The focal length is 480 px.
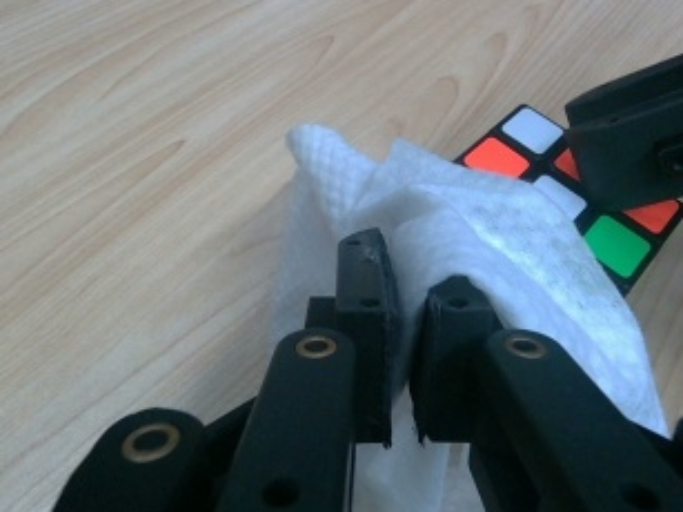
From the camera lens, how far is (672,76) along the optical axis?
0.127m

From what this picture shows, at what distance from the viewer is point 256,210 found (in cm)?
19.1

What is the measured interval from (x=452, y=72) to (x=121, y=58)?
162mm

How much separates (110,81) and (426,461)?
8.64 inches

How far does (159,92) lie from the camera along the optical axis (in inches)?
8.78

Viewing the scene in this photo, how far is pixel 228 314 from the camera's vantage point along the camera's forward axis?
0.168 meters

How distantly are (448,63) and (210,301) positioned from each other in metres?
0.167

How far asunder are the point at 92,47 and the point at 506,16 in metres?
0.217

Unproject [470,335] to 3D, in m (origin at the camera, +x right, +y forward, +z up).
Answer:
(0.019, 0.069, -0.011)

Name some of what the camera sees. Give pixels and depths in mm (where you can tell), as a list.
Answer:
- colour-stickered puzzle cube [615,245]: 124 mm
- crumpled white wipe [454,223]

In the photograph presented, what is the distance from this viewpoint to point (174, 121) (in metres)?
0.214

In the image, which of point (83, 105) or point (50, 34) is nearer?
point (83, 105)

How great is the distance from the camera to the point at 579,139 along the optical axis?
0.119 m

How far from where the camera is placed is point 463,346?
0.070 metres

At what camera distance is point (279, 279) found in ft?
0.526

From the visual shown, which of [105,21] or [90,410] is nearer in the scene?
[90,410]

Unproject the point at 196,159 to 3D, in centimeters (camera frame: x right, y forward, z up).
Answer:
(-6.1, 20.3, 4.1)

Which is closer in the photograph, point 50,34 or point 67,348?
point 67,348
